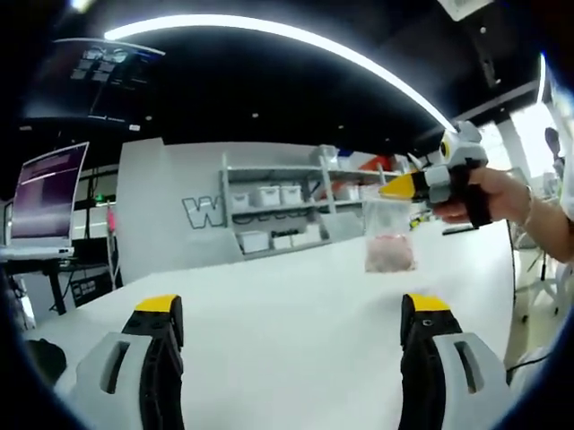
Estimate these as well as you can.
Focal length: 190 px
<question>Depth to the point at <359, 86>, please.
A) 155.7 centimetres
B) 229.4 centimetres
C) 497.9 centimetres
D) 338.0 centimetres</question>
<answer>B</answer>
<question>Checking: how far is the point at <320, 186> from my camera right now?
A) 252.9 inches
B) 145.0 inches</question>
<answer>B</answer>
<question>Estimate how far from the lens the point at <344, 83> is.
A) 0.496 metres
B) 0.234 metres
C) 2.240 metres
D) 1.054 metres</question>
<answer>C</answer>
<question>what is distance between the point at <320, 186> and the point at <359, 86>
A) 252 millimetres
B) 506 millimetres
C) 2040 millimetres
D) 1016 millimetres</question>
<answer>C</answer>
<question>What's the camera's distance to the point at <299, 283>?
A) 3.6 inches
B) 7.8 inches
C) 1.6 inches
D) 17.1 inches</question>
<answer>D</answer>
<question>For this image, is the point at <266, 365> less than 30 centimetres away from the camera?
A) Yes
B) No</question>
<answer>A</answer>
